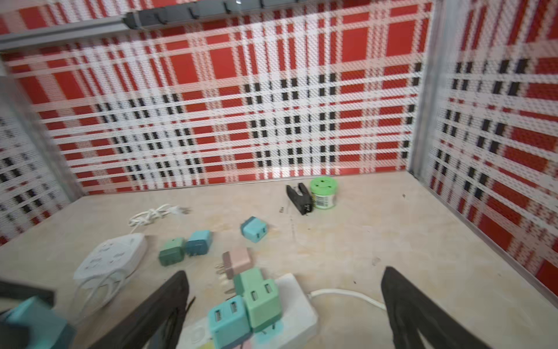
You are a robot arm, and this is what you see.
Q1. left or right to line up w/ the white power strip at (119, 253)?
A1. left

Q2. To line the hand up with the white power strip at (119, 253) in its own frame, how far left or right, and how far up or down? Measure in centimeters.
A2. 32.2 cm left, 22.5 cm down

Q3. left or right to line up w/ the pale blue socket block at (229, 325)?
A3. left

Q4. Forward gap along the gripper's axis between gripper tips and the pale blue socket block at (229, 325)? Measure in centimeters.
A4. 5.8 cm

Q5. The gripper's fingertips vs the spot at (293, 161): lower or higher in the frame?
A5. lower

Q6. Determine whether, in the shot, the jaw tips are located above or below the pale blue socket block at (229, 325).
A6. above

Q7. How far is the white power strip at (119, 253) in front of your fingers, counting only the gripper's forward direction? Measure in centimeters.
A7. 21.7 cm

